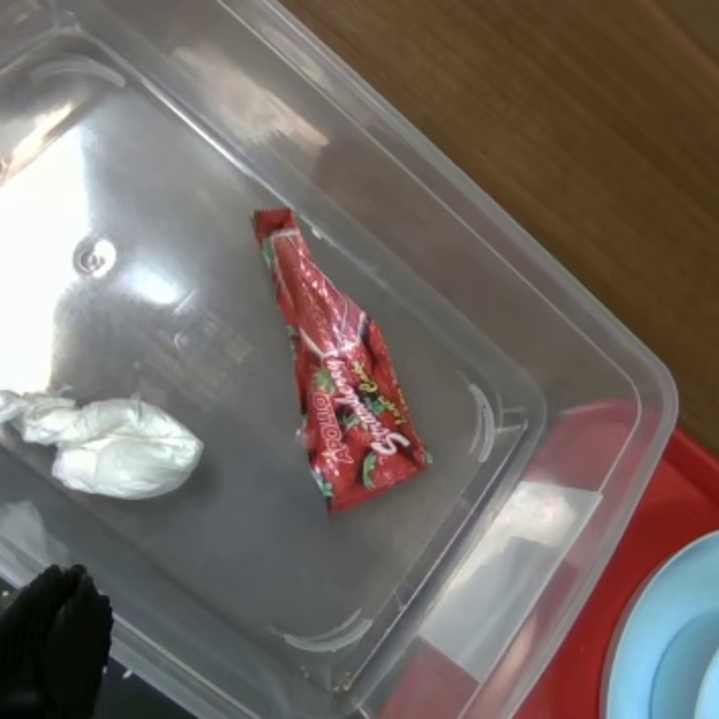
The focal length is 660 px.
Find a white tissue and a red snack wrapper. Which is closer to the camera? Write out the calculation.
White tissue: pixel (126, 449), depth ≈ 24.7 cm
Red snack wrapper: pixel (366, 447), depth ≈ 29.6 cm
Depths: 24.7 < 29.6
Closer: white tissue
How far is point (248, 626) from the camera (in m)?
0.28
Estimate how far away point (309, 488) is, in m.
0.30
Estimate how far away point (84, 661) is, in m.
0.09
